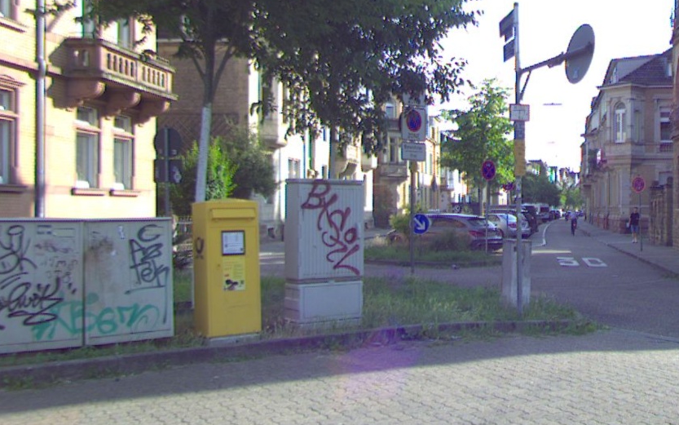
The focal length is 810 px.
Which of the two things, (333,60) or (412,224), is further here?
(412,224)

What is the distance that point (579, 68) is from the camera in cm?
781

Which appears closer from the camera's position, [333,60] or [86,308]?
[86,308]

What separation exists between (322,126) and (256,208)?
5896 millimetres

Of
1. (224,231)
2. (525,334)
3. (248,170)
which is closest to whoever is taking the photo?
(224,231)

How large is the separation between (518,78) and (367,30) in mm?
4214

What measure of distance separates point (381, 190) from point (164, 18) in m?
61.0

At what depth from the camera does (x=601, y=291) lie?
14.7 meters

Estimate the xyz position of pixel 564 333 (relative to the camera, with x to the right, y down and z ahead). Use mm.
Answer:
(2460, 1281, 8614)

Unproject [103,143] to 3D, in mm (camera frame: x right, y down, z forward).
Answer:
(-6467, -1867, 24569)

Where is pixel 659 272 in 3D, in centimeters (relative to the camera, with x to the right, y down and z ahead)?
(830, 153, 2002)

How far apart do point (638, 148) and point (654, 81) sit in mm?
4345

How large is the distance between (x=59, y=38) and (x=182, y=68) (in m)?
14.9

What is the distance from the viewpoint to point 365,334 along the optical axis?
313 inches

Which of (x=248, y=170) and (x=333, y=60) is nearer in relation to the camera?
(x=333, y=60)

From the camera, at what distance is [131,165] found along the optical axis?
86.0ft

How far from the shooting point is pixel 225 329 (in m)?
7.70

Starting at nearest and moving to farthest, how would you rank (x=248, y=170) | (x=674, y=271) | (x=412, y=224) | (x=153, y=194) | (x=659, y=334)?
(x=659, y=334) → (x=674, y=271) → (x=412, y=224) → (x=153, y=194) → (x=248, y=170)

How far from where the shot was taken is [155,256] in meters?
7.45

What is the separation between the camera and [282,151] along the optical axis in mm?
40978

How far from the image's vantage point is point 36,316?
697 centimetres

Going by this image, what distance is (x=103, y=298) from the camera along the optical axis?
723cm

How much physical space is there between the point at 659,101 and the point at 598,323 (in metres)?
44.9
